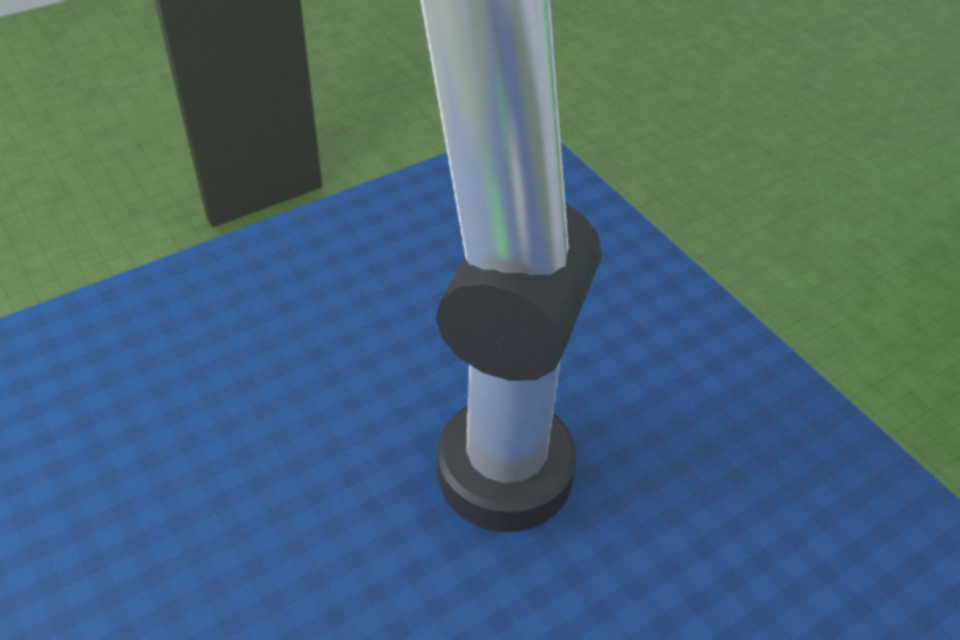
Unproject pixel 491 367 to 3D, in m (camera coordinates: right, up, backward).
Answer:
(0.007, -0.028, -0.567)

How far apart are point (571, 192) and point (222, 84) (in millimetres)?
1301

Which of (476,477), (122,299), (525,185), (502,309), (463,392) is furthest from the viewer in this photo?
(122,299)

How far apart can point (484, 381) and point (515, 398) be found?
2.2 cm

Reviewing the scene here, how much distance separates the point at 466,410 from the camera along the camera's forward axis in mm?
714

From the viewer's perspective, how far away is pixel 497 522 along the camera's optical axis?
67.2 centimetres

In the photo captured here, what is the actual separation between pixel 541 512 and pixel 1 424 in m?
0.41

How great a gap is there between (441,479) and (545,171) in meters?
0.28

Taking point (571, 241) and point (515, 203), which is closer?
point (515, 203)

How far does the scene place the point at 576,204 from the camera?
928 mm

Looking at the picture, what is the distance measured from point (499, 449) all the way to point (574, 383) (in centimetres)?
15.2

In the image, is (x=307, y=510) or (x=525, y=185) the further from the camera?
(x=307, y=510)

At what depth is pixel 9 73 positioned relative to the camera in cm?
265.3

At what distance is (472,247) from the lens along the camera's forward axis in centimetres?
52.7

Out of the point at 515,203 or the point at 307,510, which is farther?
the point at 307,510

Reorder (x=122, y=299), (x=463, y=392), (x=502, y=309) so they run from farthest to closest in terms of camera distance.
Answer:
(x=122, y=299)
(x=463, y=392)
(x=502, y=309)

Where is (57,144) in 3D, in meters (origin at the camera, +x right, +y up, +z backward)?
(-1.070, 0.444, -2.449)

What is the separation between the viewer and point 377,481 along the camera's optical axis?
0.71 metres

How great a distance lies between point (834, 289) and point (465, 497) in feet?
5.66

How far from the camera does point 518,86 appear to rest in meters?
0.45

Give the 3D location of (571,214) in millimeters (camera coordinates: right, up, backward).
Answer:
(53, 62, -565)

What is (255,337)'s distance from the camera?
80.2cm

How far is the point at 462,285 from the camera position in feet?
1.73
